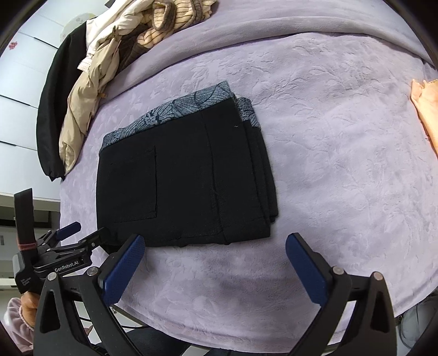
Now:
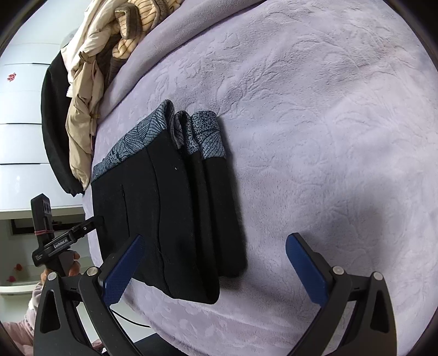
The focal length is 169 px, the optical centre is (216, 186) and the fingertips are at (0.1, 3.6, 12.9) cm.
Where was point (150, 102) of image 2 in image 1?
[184, 85]
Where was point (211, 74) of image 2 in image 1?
[249, 76]
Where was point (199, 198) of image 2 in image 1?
[253, 150]
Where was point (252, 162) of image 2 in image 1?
[279, 137]
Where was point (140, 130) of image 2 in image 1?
[199, 96]
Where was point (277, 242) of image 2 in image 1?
[302, 190]
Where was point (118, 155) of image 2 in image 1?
[158, 117]
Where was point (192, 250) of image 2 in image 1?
[253, 188]
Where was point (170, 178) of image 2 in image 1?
[228, 134]
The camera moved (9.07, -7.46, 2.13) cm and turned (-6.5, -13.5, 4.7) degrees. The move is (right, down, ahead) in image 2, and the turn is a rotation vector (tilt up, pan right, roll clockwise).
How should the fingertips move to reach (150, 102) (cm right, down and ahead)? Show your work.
In image 1: (184, 85)
Lens distortion: noticeable, but triangulation still works here
Corrected for the turn = (184, 85) rotated by (6.5, 13.5, -4.7) degrees = (214, 61)
Disparity in x = 214 − 150 = 64 px
Pixels from centre = 214 − 216 = -2 px
Depth = (focal length × move right − pixels from centre × move ahead) / disparity = (169 × 9.07 − (-2) × 2.13) / 64 = (1532.83 − (-4.26)) / 64 = 1537.09 / 64 = 24.0 cm
Right of the camera ≈ -11.1 cm
Down from the camera ≈ -14.1 cm
Offset = (right, down, depth) − fingertips = (-11.1, -14.1, 24.0) − (0.1, 3.6, 12.9) = (-11.2, -17.7, 11.1) cm
If I closed now, would that point be between the fingertips? no
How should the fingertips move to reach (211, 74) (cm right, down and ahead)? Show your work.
In image 1: (249, 76)
Lens distortion: too large to triangulate
Depth by eye ≈ 16.8 cm
Right of the camera ≈ -0.6 cm
Down from the camera ≈ -13.2 cm
Offset = (right, down, depth) − fingertips = (-0.6, -13.2, 16.8) − (0.1, 3.6, 12.9) = (-0.7, -16.8, 3.9) cm
If I closed now, would that point be between the fingertips? no
